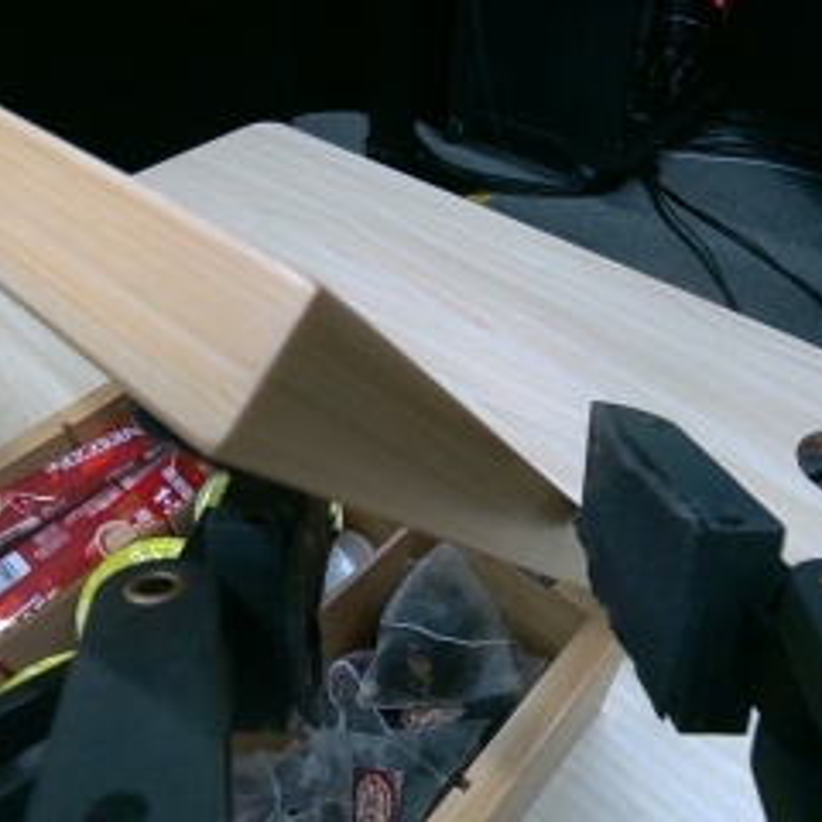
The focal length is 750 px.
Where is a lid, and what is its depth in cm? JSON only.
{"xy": [183, 309], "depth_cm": 5.2}
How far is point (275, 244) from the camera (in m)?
0.534
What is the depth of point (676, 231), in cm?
167.9
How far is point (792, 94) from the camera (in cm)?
169.7
